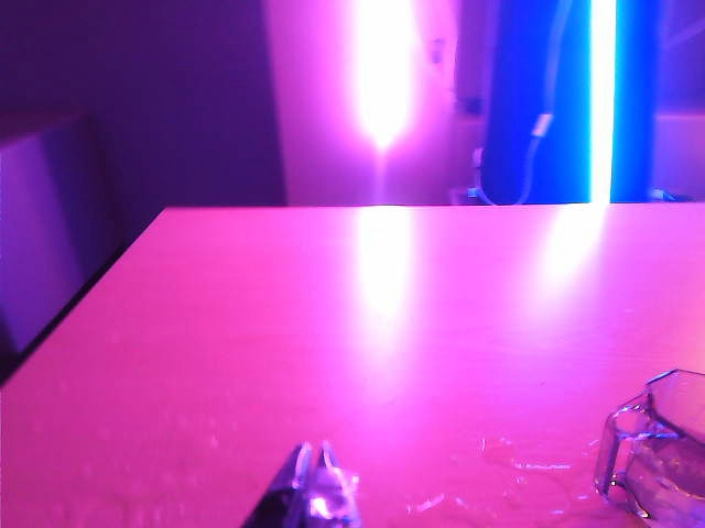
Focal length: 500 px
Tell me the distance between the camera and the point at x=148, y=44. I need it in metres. 1.596 m.
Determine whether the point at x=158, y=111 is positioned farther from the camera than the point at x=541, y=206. Yes.
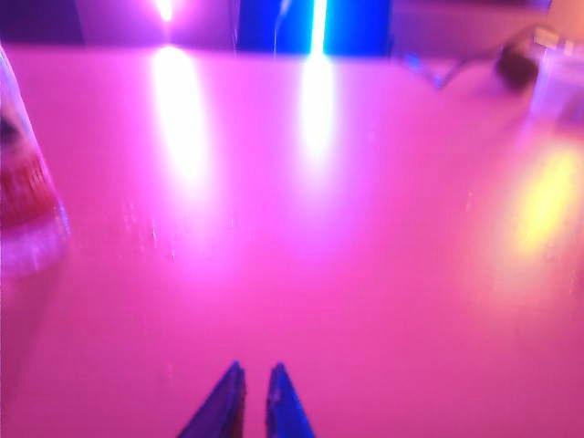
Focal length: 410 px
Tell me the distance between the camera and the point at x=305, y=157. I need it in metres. 0.468 m.
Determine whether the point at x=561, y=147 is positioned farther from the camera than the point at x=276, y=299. Yes.
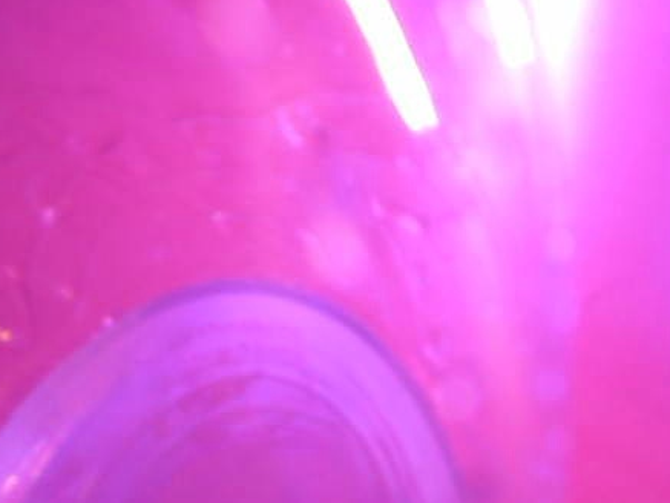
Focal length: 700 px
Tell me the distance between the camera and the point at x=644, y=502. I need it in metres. 0.251 m.
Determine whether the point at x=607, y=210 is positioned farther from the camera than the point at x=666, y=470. Yes.
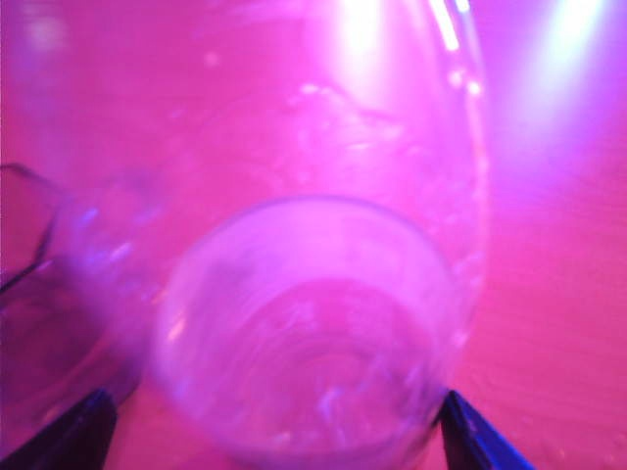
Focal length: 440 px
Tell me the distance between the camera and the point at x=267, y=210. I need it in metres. 0.300 m.
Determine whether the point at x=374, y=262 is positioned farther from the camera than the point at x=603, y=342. Yes.
